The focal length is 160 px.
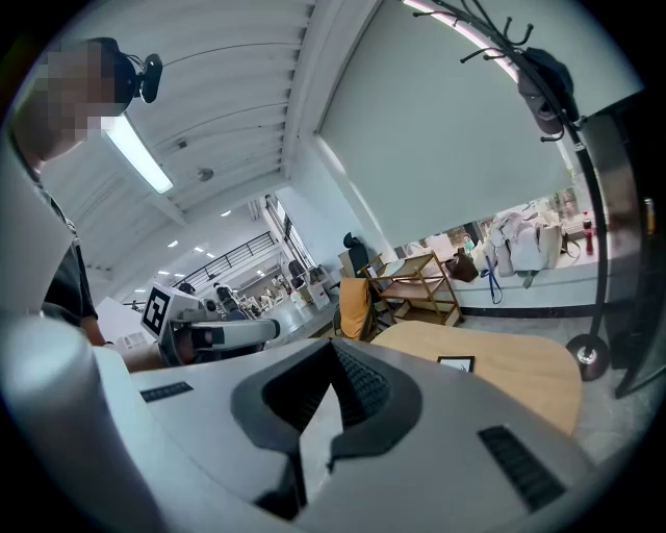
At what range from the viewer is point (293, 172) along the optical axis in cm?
236.0

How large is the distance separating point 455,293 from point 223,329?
1.514 metres

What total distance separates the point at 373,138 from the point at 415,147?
45.1cm

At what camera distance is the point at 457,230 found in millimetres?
1214

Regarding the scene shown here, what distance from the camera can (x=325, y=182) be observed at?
1854 millimetres

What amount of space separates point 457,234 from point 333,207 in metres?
1.471

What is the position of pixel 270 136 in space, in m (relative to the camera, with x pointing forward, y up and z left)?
(1.708, 1.738, 0.879)

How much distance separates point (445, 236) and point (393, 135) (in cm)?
111.5

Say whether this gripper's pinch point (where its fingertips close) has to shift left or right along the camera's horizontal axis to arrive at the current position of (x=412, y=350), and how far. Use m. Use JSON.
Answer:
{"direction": "right", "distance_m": 0.393}

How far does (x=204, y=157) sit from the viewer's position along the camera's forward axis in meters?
1.338

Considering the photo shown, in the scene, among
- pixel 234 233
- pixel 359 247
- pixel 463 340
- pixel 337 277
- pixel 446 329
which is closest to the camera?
pixel 463 340

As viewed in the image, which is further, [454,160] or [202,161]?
[202,161]

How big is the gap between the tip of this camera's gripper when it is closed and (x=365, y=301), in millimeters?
1085

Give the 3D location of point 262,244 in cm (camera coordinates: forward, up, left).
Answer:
(441.2, 59.9, 213.3)

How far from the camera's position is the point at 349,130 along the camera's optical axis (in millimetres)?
1362

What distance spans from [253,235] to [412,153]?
445.9 cm

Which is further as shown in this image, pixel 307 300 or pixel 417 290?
pixel 307 300

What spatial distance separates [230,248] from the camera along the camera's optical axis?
3.931 metres

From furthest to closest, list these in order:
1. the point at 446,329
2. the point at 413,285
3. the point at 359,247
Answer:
the point at 359,247, the point at 413,285, the point at 446,329

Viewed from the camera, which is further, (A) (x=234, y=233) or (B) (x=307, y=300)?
(A) (x=234, y=233)

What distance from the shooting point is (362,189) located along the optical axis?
1.715 meters

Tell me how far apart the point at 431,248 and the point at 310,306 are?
102.37 inches

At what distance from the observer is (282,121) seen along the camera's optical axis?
1.564 meters

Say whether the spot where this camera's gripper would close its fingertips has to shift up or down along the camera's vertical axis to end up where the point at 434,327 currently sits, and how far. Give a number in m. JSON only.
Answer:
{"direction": "down", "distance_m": 0.284}

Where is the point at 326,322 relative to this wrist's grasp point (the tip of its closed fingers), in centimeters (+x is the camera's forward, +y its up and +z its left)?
(232.9, -87.9, 12.7)

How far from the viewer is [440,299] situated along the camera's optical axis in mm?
1272

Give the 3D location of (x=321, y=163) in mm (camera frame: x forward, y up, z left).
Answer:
(1720, 1221, 165)
